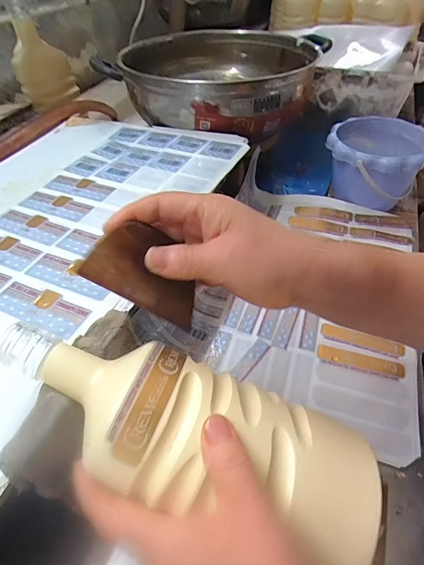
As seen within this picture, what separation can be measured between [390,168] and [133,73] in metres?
0.398

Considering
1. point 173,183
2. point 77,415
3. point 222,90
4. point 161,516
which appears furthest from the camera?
point 222,90

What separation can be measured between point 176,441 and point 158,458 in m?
0.013

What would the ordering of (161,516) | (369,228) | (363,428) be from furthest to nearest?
(369,228) > (363,428) > (161,516)

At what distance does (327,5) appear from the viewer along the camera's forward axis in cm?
111.5

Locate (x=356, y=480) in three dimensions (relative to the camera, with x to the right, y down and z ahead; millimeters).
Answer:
(86, 118, 215)

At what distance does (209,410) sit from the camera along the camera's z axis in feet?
0.705

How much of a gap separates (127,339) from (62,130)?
44.7 cm

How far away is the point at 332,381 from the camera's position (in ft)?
1.300

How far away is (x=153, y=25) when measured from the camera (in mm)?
1240

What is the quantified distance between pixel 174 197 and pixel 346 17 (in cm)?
132.8

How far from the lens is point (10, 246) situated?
38.1 cm

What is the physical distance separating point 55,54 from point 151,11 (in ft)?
2.600

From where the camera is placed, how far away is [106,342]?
0.257 metres

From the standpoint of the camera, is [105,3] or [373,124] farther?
[105,3]

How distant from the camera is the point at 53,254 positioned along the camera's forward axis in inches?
14.44

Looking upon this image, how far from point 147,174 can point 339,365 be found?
329 millimetres

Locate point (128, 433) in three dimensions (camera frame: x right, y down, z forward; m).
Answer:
(-0.046, 0.084, 0.201)

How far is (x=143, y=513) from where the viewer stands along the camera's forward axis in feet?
0.618

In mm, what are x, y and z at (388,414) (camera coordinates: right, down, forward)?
(179, 134, 367)

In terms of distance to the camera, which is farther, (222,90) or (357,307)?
(222,90)

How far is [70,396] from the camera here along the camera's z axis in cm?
23.0

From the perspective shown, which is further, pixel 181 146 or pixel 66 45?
pixel 66 45
